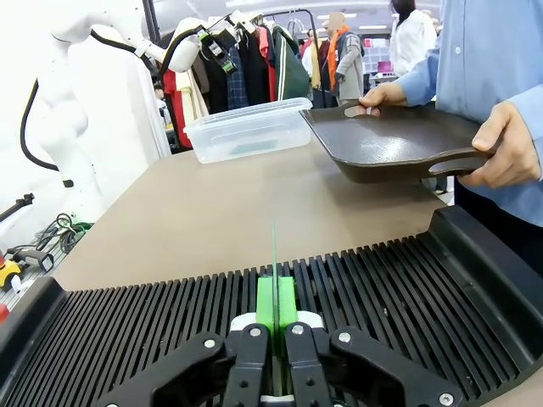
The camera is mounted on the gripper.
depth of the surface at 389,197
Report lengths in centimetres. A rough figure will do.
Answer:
41 cm
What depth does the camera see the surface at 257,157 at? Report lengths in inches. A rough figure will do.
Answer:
29 in
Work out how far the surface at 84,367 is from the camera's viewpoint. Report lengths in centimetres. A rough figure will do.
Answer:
19 cm
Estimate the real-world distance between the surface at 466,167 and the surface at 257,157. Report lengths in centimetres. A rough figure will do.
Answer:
52 cm
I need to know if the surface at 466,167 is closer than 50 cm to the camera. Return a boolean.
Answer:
true
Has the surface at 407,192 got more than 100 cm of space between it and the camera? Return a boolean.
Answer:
false
